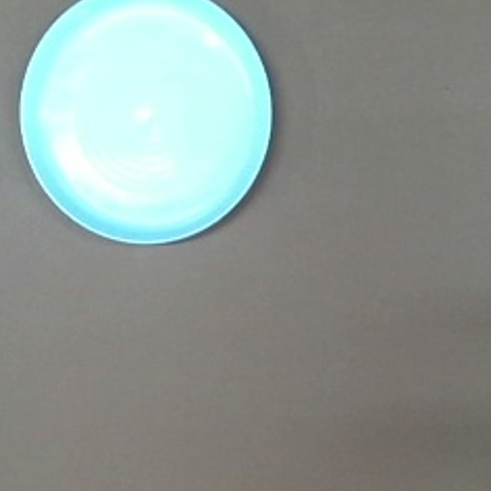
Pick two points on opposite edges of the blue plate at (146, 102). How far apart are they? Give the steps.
Physical span ~ 18.5 cm
Edge pixels: (21, 113), (271, 113)
Span in the image = 271 - 21 = 250 px
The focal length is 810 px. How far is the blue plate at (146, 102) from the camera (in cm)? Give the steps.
Depth = focal length * physical span / span in the image = 810 * 18.5 / 250 = 59.9 cm
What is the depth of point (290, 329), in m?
0.625
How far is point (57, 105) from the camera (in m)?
0.599
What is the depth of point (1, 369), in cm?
64.4
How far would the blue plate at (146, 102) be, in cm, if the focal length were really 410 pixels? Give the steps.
Depth = focal length * physical span / span in the image = 410 * 18.5 / 250 = 30.3 cm
